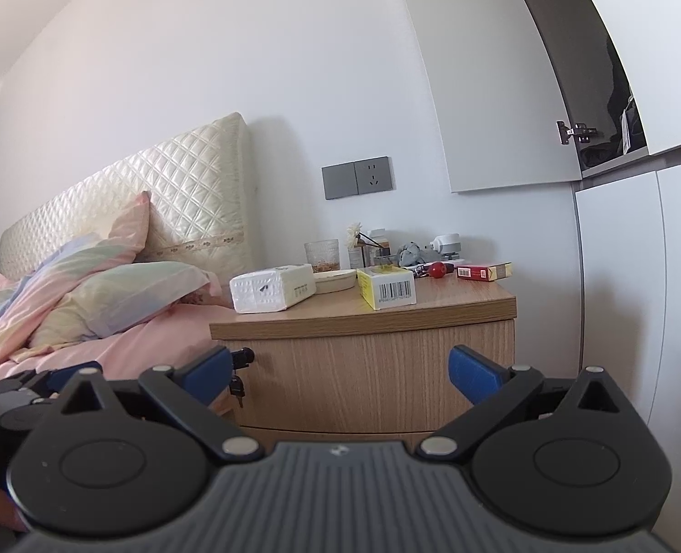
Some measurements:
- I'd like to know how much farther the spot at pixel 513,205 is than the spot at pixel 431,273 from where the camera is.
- ~13.8 cm
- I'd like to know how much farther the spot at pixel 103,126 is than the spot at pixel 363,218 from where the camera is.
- ~20.4 cm
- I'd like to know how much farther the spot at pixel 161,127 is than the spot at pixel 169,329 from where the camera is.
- ~41.4 cm
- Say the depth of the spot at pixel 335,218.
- ~86.3 cm
